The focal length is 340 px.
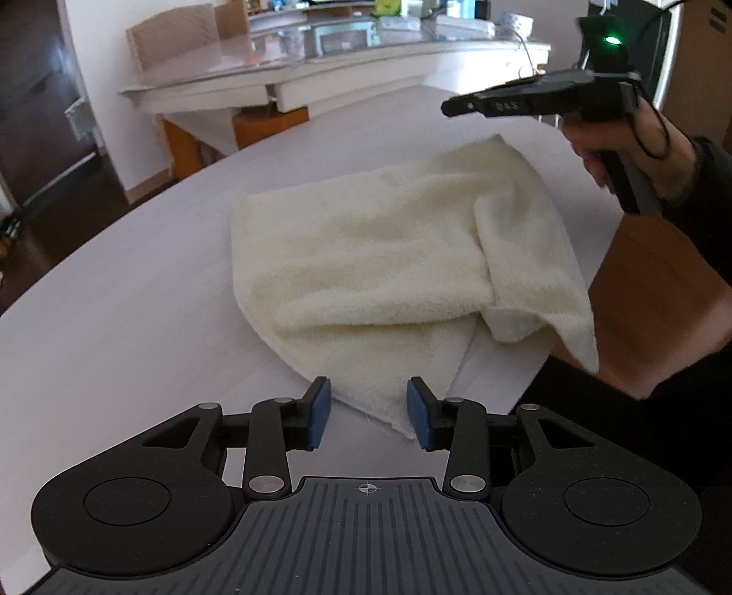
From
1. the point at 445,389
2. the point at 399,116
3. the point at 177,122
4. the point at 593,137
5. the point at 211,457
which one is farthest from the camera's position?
the point at 177,122

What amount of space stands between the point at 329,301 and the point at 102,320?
0.188 meters

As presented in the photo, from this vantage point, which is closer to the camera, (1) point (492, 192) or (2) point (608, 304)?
(1) point (492, 192)

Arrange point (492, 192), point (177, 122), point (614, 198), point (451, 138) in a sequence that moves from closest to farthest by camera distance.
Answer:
1. point (492, 192)
2. point (614, 198)
3. point (451, 138)
4. point (177, 122)

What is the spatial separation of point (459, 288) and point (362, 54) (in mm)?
386

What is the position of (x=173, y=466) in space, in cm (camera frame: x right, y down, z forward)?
(-4.1, 3.5, 5.8)

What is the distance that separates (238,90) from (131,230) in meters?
0.218

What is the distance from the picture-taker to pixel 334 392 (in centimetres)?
17.0

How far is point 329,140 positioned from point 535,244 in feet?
0.884

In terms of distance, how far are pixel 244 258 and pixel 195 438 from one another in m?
0.181

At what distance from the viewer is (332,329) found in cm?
19.1

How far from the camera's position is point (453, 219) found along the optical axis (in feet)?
0.819

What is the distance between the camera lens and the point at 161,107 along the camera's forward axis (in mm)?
401

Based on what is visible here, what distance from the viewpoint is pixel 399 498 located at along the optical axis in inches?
2.24

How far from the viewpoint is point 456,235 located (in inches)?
9.40

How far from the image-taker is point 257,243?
0.244 m

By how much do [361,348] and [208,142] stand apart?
56.6 cm

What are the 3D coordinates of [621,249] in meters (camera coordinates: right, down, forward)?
(1.144, -0.238, 1.205)

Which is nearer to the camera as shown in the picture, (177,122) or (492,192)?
(492,192)

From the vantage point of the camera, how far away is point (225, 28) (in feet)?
3.622

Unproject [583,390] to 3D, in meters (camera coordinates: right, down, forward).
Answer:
(0.241, 0.098, 0.317)

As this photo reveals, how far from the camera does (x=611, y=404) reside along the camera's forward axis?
0.291 metres

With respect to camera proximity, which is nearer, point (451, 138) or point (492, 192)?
point (492, 192)
